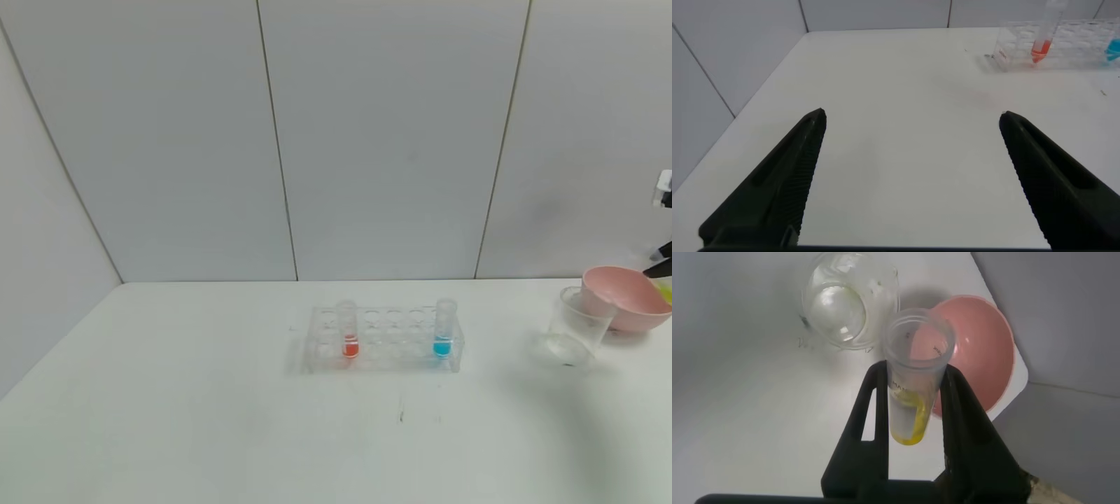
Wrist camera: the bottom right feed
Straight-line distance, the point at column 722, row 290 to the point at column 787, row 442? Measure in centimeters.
approximately 18.2 centimeters

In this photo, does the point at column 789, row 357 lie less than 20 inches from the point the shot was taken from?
yes

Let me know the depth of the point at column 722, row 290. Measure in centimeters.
approximately 23.5 centimeters

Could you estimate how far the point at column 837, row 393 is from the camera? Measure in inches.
approximately 11.5 inches

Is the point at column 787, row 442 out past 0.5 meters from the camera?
no

